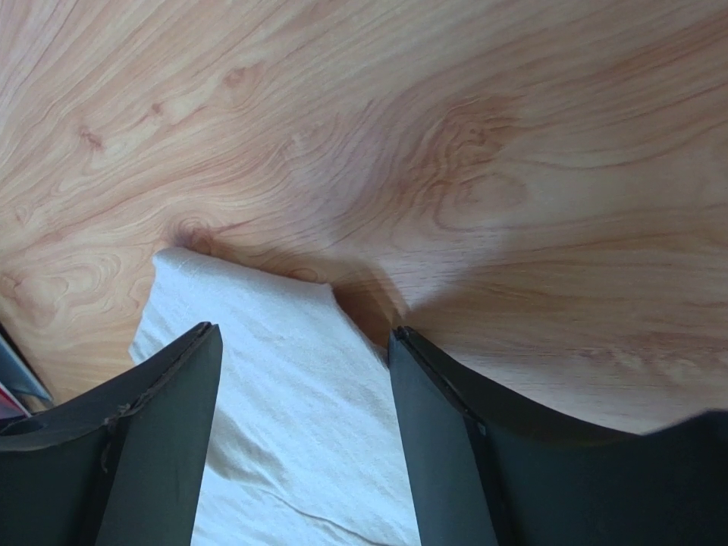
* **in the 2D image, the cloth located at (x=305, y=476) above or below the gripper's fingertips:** below
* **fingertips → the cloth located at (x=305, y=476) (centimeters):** 13
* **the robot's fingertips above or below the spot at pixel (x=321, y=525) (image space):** above
